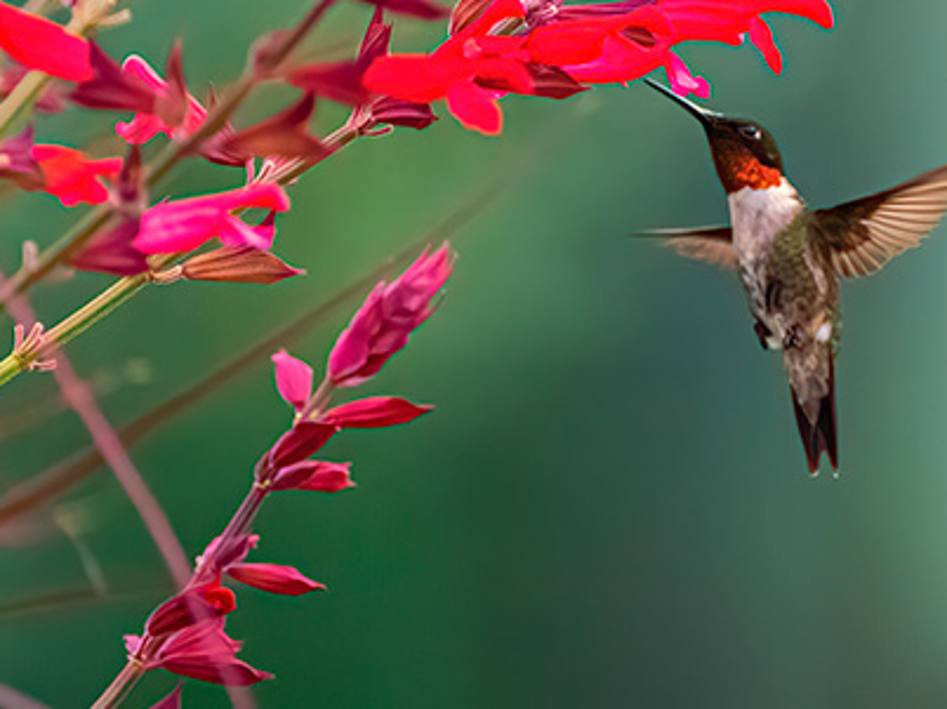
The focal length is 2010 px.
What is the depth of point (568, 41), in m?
0.415
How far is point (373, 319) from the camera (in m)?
0.386
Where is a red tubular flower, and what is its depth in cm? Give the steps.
Pixel: (738, 17)
Edges: (656, 5), (832, 20)
Apparent size = sqrt((832 - 656)^2 + (20 - 5)^2) = 177 px
Actual size: about 4.0 cm
Distance = focal length * actual size / apparent size = 2010 * 4.0 / 177 = 45.4 cm
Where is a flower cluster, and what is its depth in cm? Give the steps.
Pixel: (286, 472)
Edges: (173, 670), (446, 246)
Apparent size = sqrt((446 - 173)^2 + (670 - 246)^2) = 504 px
Actual size: about 9.8 cm
Distance = focal length * actual size / apparent size = 2010 * 9.8 / 504 = 39.1 cm
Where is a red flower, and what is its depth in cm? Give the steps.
Pixel: (460, 71)
Edges: (368, 88), (521, 55)
Apparent size = sqrt((521 - 368)^2 + (88 - 55)^2) = 157 px
Actual size: about 3.1 cm
Distance = focal length * actual size / apparent size = 2010 * 3.1 / 157 = 39.7 cm
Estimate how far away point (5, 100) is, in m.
0.373
